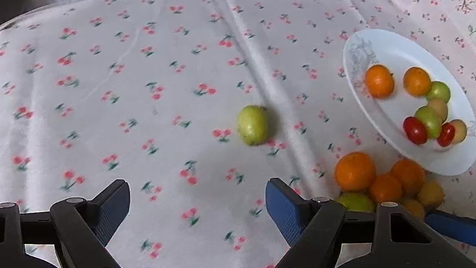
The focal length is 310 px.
If the green fruit near (252, 117) stays put and the red tomato near (413, 129) is nudged so they separate, which way is the red tomato near (413, 129) nudged, left or right, as the camera sees it?
right

Suppose the red tomato near (413, 129) is dragged straight away from the green fruit near (252, 117). Which way does it move in the camera's view, left or right?
right

Suppose two grippers wait at opposite side edges of the image. Which one, right or left, has the shorter reach to the plate near (369, 47)?
right

